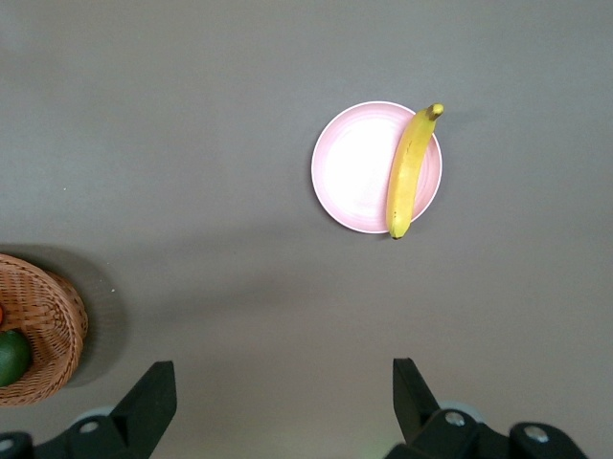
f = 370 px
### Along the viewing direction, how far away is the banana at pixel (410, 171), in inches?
The camera is 20.9 inches from the banana at pixel (410, 171).

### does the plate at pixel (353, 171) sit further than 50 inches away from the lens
No.

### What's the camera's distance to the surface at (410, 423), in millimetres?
Approximately 124 millimetres.

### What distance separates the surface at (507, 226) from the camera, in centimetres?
Estimated at 59.1 centimetres.

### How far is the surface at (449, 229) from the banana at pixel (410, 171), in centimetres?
My estimate is 13.1 centimetres.

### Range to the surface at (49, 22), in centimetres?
The camera is 54.4 centimetres from the surface at (49, 22).

